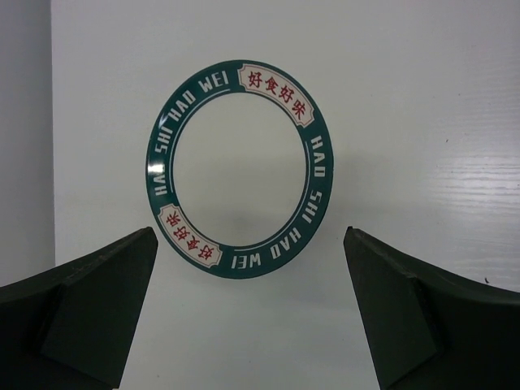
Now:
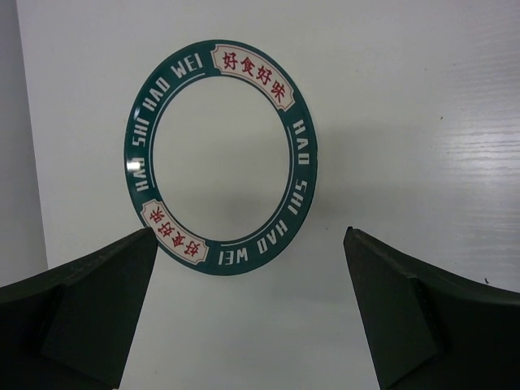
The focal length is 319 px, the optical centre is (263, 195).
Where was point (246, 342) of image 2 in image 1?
[253, 345]
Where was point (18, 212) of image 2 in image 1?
[28, 212]
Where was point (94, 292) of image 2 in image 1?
on the gripper
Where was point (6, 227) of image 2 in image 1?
[16, 226]
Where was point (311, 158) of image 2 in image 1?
[327, 171]
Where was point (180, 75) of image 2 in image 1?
[206, 90]
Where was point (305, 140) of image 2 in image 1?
[322, 155]
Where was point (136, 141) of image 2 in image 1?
[159, 148]
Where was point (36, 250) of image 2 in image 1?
[42, 251]
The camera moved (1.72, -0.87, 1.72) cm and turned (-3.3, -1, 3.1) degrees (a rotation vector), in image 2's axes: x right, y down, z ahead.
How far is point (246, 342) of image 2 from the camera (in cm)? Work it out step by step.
Match in image 1: (253, 345)
Lens distortion: small
Corrected for the turn = (253, 345) rotated by (3.3, 1, -3.1) degrees = (266, 323)
Shift in x = 266 − 246 = 20 px
Pixels from centre = 266 − 263 = 3 px
Depth = (focal length × move right − pixels from centre × move ahead) ÷ shift = (319 × 1.72 − 3 × 1.72) ÷ 20 = (548.68 − 5.16) ÷ 20 = 543.52 ÷ 20 = 27.2 cm
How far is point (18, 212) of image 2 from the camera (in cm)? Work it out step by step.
Match in image 1: (28, 212)
Lens distortion: small
Corrected for the turn = (28, 212) rotated by (3.3, 1, -3.1) degrees = (38, 206)
Shift in x = 38 − 18 = 20 px
Pixels from centre = 38 − 263 = -225 px
Depth = (focal length × move right − pixels from centre × move ahead) ÷ shift = (319 × 1.72 − (-225) × 1.72) ÷ 20 = (548.68 − (-387)) ÷ 20 = 935.68 ÷ 20 = 46.8 cm
